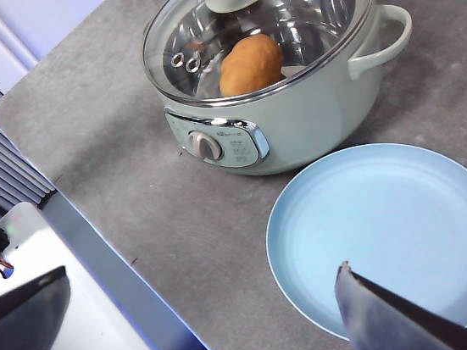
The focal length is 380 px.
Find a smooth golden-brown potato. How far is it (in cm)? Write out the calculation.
Position in the image: (251, 68)
Edge pixels: (221, 72), (281, 54)
Apparent span = sqrt((281 - 221)^2 + (72 - 54)^2) = 63 px
Physical span ≈ 6.7 cm
Depth = focal length * physical span / apparent span = 380 * 6.7 / 63 = 40.4 cm
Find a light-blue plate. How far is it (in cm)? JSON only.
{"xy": [382, 208], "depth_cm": 37.7}
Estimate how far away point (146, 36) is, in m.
0.448
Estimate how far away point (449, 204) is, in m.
0.355
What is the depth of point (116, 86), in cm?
66.2
